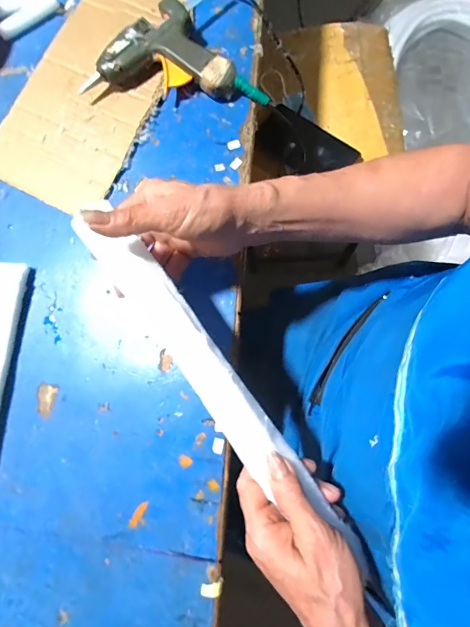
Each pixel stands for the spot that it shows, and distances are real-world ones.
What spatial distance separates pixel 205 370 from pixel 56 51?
399 millimetres

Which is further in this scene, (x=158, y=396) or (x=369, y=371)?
(x=158, y=396)

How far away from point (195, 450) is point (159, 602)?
0.412 ft

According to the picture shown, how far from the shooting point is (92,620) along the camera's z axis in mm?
324

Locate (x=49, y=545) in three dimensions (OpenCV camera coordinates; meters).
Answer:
(-0.165, 0.206, 0.337)

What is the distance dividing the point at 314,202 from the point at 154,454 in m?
0.260

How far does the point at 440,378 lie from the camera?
188 mm

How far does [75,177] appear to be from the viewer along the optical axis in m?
0.382

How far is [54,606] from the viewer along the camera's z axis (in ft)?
1.075

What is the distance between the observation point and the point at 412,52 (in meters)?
1.042

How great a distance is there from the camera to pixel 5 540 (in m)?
0.340

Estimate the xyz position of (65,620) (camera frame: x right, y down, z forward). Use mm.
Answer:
(-144, 261, 325)

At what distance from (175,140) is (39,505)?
1.239 ft

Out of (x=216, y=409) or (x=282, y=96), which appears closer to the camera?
(x=216, y=409)

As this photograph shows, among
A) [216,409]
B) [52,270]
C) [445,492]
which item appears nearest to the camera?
[445,492]

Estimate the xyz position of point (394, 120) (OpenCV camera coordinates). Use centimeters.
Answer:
(26.4, -31.9, 58.2)

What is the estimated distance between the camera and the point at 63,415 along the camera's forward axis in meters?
0.353

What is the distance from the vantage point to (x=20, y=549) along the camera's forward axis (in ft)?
1.109

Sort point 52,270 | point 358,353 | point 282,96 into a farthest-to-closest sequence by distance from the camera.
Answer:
point 282,96 → point 52,270 → point 358,353

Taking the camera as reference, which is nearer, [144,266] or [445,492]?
[445,492]

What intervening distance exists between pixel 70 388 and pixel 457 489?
0.323m

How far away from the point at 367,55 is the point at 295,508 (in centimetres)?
69.9

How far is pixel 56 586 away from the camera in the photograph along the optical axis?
0.330 m
